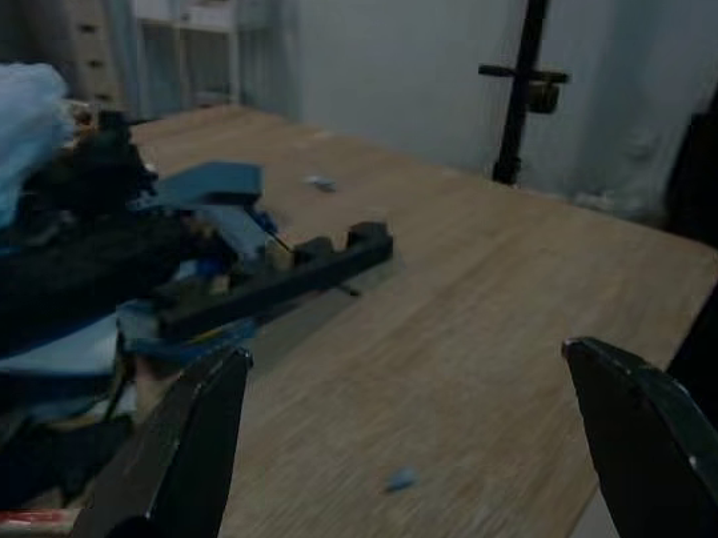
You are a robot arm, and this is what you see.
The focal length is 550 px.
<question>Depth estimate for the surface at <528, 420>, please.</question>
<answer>30 cm.</answer>
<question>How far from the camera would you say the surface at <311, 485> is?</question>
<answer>26 cm.</answer>
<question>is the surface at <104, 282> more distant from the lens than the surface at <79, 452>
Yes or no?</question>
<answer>Yes.</answer>
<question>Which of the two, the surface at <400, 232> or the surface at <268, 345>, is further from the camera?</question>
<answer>The surface at <400, 232>.</answer>
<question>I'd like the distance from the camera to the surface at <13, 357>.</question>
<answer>29 cm.</answer>
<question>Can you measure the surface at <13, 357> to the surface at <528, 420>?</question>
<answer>28 cm.</answer>
